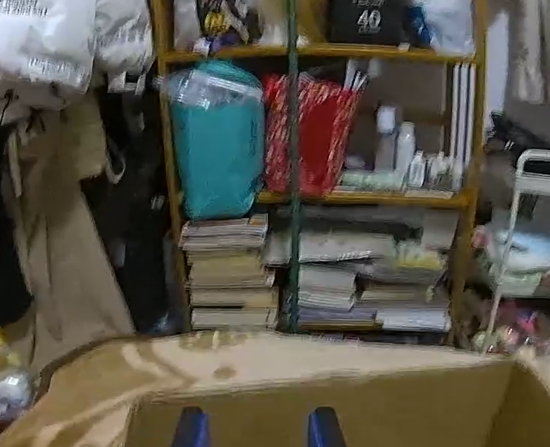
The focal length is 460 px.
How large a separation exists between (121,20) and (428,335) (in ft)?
3.356

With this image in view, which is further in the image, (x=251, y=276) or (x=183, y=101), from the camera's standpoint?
(x=251, y=276)

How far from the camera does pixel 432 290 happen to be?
1109mm

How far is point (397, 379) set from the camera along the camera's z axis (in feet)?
0.816

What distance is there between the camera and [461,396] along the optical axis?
0.853ft

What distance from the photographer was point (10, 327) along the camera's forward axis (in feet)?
2.878

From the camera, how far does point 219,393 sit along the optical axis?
234 millimetres

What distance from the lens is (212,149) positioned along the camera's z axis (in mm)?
926

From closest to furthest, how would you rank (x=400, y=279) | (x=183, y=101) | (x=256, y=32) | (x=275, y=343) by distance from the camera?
1. (x=275, y=343)
2. (x=183, y=101)
3. (x=256, y=32)
4. (x=400, y=279)

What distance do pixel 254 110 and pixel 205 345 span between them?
0.563 m

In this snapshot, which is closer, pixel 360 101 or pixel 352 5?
pixel 352 5

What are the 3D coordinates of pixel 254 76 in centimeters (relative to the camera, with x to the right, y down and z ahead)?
(-4.2, -31.5, 94.7)

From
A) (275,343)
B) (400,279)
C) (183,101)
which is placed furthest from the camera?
(400,279)

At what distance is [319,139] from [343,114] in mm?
75

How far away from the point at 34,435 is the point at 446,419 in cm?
36.7

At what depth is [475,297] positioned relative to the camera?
1171 millimetres

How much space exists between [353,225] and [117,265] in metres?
0.566

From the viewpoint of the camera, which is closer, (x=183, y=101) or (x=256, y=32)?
(x=183, y=101)

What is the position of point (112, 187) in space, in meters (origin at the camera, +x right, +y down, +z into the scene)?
(-0.384, -0.096, 1.046)

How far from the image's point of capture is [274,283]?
1075 millimetres

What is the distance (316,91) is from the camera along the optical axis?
3.046 ft

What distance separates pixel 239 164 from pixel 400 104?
0.425 m

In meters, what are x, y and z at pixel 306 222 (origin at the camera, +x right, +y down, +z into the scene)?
(0.073, -0.002, 1.086)
